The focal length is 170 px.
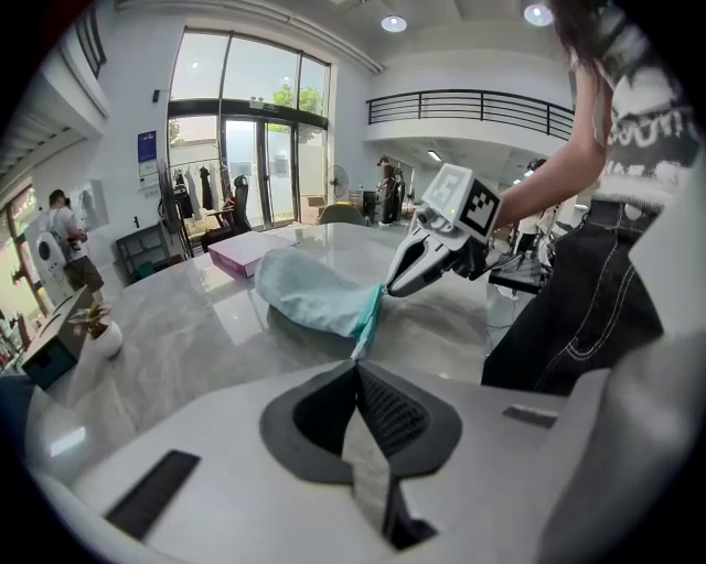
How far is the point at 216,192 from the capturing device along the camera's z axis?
6.407ft

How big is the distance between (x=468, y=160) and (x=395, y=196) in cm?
271.4

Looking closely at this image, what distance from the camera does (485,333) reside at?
0.21 metres

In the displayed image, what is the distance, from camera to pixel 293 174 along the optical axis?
10.462 feet

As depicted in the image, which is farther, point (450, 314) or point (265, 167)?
point (265, 167)

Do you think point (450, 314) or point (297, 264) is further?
point (450, 314)

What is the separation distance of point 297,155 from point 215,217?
2.21 meters

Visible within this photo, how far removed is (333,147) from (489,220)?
4.44m

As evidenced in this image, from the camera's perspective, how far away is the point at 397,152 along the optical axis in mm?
4442

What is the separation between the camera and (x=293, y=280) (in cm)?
19.7

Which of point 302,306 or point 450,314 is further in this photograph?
point 450,314

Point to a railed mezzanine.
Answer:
[474, 106]

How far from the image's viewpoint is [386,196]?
3.75 metres

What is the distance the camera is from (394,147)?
4311 millimetres

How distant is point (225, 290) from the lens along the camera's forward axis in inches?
10.58

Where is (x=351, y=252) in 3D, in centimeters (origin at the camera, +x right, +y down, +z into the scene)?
(-0.7, -7.2, 44.5)

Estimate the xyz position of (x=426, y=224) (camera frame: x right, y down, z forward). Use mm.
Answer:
(104, -79, 221)

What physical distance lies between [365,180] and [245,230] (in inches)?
143.10
